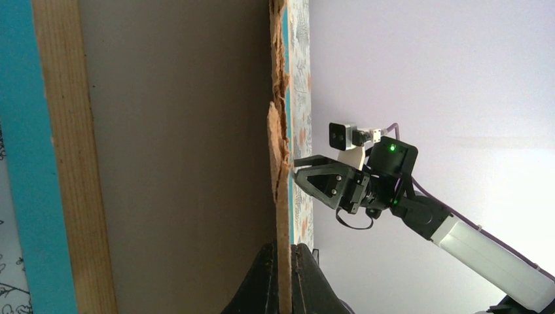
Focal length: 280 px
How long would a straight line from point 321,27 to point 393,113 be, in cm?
About 28.6 centimetres

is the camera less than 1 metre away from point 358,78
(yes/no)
Yes

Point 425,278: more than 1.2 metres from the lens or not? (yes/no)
No

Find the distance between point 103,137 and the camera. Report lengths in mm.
About 118 millimetres

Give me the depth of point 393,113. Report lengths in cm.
About 72.0 centimetres

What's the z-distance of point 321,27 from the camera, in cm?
About 72.6 centimetres

